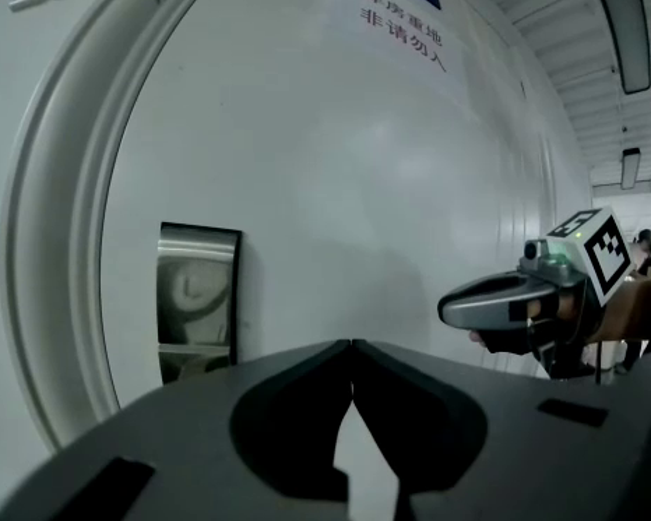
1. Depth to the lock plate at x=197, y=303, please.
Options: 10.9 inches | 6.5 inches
6.5 inches
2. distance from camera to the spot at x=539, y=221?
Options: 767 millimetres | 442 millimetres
442 millimetres
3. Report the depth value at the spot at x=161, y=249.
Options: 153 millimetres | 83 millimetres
153 millimetres
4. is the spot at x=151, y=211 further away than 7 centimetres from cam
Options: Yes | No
Yes
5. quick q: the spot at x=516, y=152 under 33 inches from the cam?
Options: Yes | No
Yes
